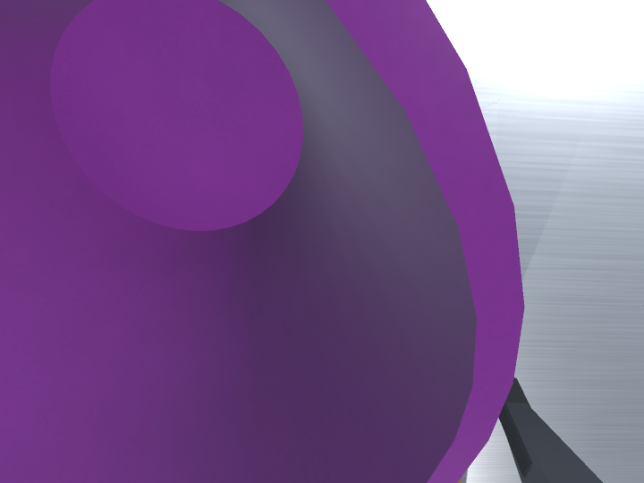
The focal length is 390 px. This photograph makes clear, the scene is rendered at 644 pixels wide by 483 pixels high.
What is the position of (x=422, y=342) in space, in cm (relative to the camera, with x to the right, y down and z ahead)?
(1.0, 1.0, 3.7)

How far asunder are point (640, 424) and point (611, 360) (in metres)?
0.055

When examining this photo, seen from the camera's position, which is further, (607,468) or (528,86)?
(607,468)

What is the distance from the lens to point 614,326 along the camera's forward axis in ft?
0.460

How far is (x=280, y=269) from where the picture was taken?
8.5 cm

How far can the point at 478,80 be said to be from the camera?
9.1cm

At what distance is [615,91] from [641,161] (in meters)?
0.023

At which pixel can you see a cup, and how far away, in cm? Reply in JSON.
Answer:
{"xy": [248, 245], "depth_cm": 9.9}

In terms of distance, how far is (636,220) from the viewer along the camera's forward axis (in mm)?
115

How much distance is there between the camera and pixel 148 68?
8.4 cm

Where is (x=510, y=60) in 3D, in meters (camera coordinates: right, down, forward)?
(0.043, -0.041, 0.089)

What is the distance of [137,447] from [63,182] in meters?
0.062

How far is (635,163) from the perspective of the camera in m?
0.105

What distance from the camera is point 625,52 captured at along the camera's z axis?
8.9cm

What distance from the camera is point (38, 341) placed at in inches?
2.90

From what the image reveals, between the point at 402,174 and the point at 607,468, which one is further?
the point at 607,468

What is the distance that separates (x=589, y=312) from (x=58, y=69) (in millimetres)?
170

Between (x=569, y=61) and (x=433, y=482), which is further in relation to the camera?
(x=569, y=61)
